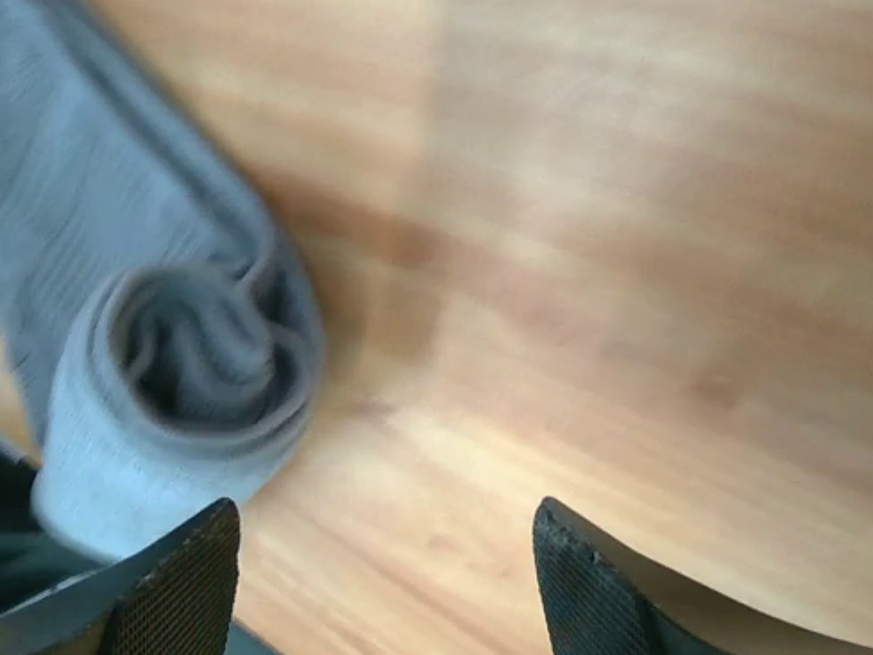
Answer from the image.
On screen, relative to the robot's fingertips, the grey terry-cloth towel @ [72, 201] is higher.
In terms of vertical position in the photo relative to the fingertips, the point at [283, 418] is further up.
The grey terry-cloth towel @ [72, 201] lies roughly 186 millimeters from the fingertips.
